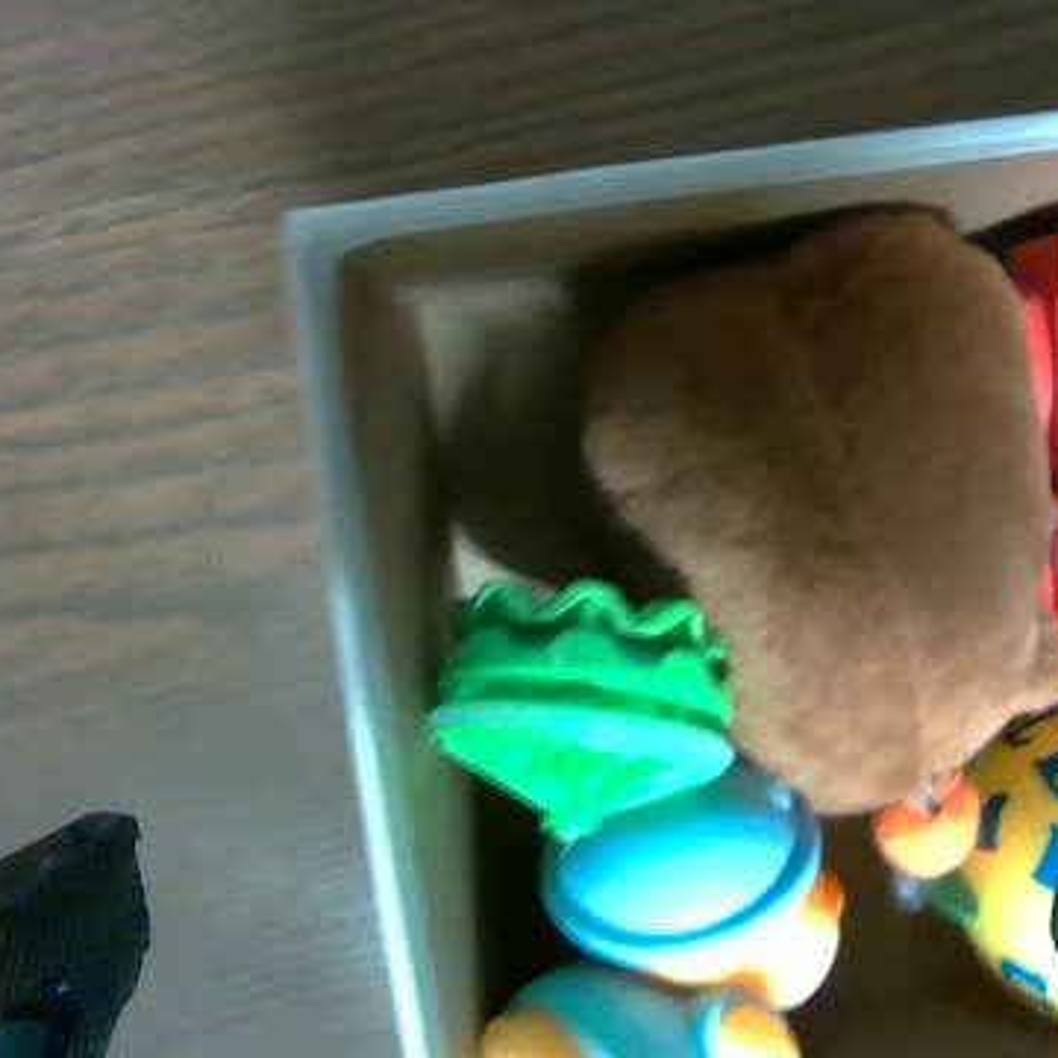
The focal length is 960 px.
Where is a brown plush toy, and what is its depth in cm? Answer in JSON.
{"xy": [818, 456], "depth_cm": 14.4}
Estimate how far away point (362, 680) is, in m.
0.12
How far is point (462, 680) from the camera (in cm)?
14.8
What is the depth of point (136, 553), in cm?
22.2
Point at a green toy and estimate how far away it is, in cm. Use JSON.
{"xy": [583, 715], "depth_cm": 14.3}
